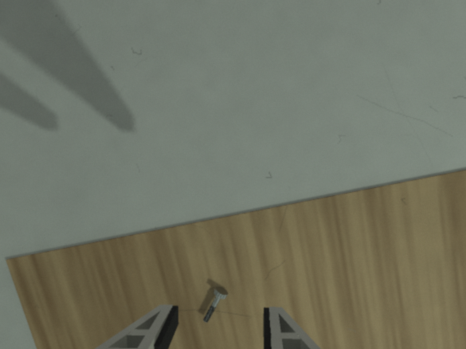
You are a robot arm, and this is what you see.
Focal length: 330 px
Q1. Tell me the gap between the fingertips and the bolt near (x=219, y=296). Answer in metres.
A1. The gap is 0.070 metres.

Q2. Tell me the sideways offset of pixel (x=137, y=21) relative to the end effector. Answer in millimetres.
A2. 44 millimetres left, more or less.

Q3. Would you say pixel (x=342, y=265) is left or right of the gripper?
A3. Pixel (x=342, y=265)? right.

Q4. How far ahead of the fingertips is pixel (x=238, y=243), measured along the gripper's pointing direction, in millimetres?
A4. About 71 millimetres, forward only.

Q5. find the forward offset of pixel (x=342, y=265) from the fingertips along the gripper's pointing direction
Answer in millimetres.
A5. 71 millimetres more.

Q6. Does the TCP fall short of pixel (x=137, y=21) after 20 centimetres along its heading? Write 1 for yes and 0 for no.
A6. 0

